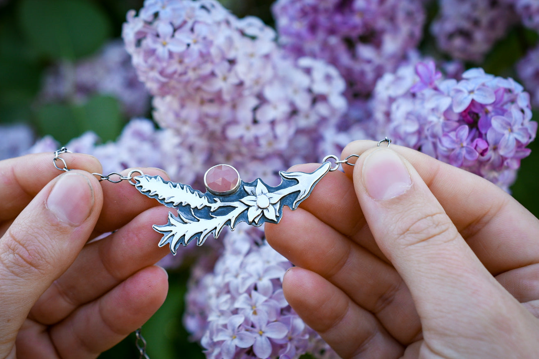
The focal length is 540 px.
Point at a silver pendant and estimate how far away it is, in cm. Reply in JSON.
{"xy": [224, 202], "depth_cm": 16.5}
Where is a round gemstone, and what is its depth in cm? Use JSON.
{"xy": [222, 179], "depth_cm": 16.3}
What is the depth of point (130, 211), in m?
0.170
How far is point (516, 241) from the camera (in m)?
0.153
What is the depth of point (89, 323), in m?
0.180
